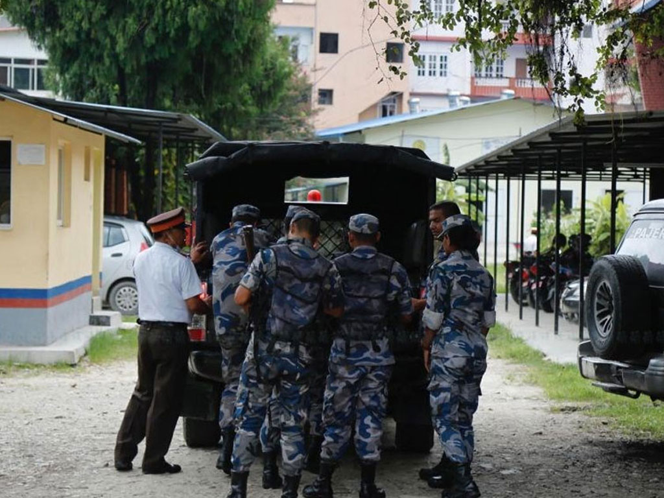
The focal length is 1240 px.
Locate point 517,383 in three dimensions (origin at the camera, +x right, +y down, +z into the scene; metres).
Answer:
(2.10, 1.52, 14.04)

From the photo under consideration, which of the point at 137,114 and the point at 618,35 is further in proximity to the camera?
the point at 137,114

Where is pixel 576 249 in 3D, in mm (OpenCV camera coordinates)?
(4288, 17, 21812)

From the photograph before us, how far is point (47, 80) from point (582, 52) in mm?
21402

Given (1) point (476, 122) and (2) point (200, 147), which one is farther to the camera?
(1) point (476, 122)

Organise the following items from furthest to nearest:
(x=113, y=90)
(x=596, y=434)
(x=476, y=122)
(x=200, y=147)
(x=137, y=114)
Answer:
(x=476, y=122) → (x=113, y=90) → (x=200, y=147) → (x=137, y=114) → (x=596, y=434)

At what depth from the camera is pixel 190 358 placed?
8.72m

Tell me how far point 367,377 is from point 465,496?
979 mm

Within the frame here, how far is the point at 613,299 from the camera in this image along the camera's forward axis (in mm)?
8789

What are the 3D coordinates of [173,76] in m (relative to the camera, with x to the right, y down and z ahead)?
(-3.40, -3.69, 26.62)

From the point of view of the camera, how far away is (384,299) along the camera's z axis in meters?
7.89

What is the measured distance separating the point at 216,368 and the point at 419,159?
2.14 m

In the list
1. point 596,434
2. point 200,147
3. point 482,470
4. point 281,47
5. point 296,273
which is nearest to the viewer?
point 296,273

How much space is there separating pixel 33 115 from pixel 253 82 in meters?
15.1

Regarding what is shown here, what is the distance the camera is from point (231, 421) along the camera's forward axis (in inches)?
330

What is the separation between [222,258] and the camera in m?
8.40

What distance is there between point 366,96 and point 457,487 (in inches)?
2257

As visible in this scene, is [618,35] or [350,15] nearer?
[618,35]

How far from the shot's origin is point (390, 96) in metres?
63.6

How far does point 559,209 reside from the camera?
19.2m

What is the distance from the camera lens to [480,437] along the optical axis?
34.2ft

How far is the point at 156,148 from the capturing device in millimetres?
24016

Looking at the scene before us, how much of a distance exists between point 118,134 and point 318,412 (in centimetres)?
828
